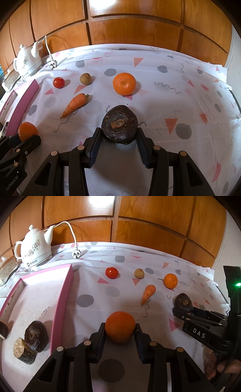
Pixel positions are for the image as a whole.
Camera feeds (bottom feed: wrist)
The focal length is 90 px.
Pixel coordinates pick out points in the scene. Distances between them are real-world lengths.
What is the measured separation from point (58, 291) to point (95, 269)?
4.33 inches

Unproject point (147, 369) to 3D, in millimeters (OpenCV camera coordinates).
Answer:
(36, 87, 90)

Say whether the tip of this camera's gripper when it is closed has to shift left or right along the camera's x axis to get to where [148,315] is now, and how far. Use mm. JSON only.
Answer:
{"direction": "right", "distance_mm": 50}

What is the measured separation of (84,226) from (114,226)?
0.444 feet

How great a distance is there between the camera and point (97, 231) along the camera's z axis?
0.322 m

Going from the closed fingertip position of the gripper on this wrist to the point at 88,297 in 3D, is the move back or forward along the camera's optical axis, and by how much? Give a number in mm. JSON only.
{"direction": "forward", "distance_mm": 29}

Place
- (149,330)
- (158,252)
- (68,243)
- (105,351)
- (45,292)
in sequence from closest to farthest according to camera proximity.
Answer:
(105,351)
(149,330)
(45,292)
(68,243)
(158,252)

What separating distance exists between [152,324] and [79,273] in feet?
0.645

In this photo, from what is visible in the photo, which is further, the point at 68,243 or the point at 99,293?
the point at 68,243

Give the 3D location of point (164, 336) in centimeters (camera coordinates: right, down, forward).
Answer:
(7.2, 5.7, 12.7)

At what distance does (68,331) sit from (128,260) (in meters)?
0.254

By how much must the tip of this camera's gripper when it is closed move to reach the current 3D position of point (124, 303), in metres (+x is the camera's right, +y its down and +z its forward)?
(0.009, -0.030, 0.032)

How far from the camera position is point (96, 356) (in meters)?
0.063

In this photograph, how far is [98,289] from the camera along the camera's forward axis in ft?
0.581

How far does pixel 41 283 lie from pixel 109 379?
0.252 m

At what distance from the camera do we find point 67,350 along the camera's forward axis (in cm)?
6.6

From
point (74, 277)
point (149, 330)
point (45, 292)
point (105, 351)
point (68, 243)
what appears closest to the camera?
point (105, 351)

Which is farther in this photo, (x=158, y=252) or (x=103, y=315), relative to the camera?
(x=158, y=252)

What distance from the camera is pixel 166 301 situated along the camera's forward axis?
0.609 feet

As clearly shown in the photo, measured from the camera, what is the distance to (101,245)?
0.338 m

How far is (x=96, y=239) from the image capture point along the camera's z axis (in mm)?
351

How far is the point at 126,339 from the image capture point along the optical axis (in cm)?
10.0

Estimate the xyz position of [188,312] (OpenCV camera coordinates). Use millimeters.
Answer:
(122, 21, 128)

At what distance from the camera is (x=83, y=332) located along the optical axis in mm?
115

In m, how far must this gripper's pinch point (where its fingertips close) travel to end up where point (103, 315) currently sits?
0.029

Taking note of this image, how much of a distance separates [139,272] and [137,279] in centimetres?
1.7

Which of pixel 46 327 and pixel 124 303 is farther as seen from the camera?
pixel 124 303
